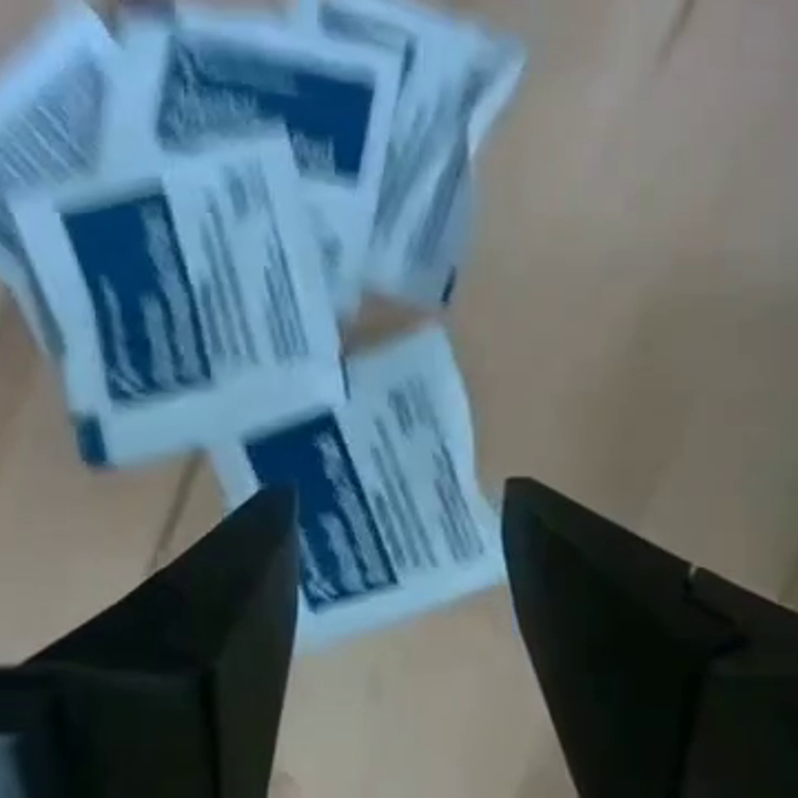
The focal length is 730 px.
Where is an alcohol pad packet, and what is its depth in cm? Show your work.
Pixel: (167, 244)
Edges: (148, 165), (219, 438)
Size in pixels = √((219 − 148)² + (438 − 165)²) = 282 px
Real size ≈ 5.0 cm
Depth = focal length × real size / size in pixels = 730 × 5.0 / 282 = 12.9 cm
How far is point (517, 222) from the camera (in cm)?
13.7
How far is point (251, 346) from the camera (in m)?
0.130
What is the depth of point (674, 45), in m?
0.134
